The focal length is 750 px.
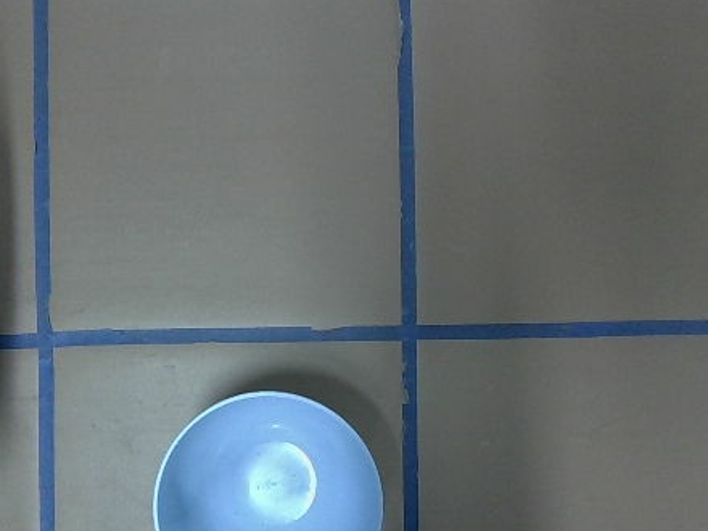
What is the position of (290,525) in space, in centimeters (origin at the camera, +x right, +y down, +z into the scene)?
(-4.1, 17.0, 48.1)

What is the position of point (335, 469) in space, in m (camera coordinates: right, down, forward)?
(-0.012, 0.130, 0.471)

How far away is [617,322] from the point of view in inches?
19.34

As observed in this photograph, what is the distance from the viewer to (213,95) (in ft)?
1.609

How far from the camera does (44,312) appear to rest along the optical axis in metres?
0.482

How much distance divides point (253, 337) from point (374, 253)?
0.096 meters

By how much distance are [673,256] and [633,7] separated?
0.165m

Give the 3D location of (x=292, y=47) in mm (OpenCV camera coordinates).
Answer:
(-41, -143, 493)

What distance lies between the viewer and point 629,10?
0.500 m

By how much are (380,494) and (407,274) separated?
0.463ft

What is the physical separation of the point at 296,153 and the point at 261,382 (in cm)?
15.2

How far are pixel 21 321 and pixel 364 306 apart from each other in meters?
0.225

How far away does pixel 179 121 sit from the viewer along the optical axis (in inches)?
19.26

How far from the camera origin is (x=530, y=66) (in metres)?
0.497

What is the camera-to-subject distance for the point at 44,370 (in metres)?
0.481

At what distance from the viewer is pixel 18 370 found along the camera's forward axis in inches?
18.92

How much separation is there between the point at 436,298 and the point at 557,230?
0.090 metres

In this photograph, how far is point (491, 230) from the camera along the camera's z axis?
1.615 feet
